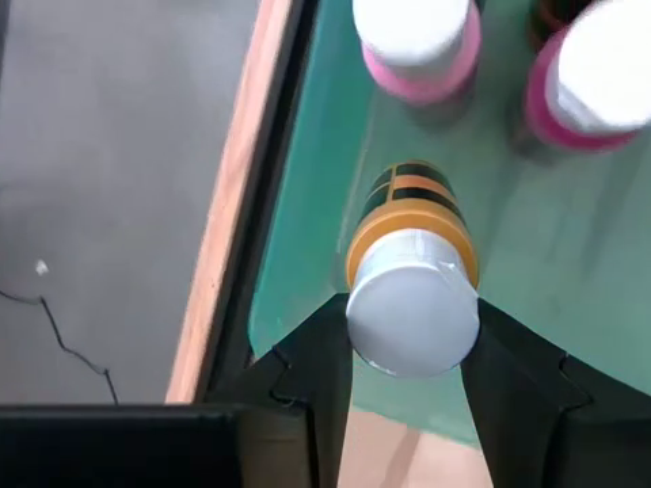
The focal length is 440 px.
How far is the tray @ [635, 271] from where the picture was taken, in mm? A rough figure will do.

176 millimeters.

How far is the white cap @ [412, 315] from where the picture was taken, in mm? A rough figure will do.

89 millimeters.

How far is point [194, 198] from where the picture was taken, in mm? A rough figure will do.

1210 millimeters.

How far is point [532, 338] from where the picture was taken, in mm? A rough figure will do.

78 millimeters.

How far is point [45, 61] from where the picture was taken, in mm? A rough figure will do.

1308 millimeters.

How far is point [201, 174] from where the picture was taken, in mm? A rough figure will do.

1195 millimeters.

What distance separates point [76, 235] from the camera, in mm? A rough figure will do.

1340 millimeters.

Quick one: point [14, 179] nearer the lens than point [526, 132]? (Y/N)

N.

